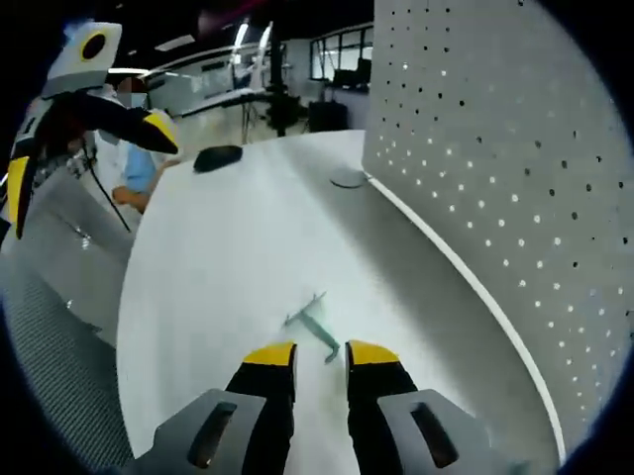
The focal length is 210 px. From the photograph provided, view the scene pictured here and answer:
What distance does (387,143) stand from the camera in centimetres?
23.3

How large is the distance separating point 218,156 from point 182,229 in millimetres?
175

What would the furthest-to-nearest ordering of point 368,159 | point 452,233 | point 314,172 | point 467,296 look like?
point 314,172 > point 368,159 > point 452,233 > point 467,296

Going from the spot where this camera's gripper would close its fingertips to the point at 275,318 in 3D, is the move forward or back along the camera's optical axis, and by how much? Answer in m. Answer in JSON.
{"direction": "forward", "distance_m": 0.025}

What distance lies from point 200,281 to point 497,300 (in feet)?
0.930

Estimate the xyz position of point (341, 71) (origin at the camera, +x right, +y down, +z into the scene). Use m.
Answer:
(0.249, -2.147, 1.935)

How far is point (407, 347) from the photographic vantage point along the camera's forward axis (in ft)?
0.445

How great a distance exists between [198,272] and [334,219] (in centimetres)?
15.6

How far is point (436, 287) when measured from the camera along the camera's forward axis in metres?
0.173

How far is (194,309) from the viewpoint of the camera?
151 millimetres

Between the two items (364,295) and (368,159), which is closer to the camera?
(364,295)

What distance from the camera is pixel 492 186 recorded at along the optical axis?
0.416ft

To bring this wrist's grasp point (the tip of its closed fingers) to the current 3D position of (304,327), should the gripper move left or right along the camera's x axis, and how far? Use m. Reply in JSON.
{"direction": "left", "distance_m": 0.024}

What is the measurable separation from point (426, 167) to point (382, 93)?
0.111 metres

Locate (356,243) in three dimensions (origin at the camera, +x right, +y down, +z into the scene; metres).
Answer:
(0.035, -0.001, 0.209)

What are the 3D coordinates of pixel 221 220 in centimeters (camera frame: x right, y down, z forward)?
(-12.0, -3.0, 23.2)

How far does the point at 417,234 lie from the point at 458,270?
0.064 metres

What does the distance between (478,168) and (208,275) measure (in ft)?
0.863

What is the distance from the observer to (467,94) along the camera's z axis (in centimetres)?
11.0

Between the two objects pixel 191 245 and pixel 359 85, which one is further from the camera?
pixel 359 85

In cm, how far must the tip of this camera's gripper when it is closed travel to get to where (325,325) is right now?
2.5

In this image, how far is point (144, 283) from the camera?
161 mm

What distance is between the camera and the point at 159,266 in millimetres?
179

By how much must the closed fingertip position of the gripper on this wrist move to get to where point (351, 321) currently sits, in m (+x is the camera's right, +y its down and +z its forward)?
(0.012, 0.003, 0.025)

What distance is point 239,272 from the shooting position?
0.592 ft

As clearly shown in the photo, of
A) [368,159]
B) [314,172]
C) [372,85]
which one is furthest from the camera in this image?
[314,172]
